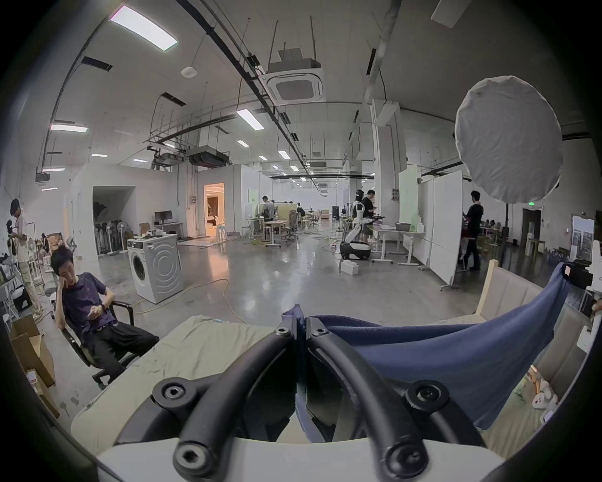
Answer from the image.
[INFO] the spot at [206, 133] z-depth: 5.49 m
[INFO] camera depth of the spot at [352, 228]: 3.98 m
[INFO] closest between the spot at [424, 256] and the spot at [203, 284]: the spot at [203, 284]
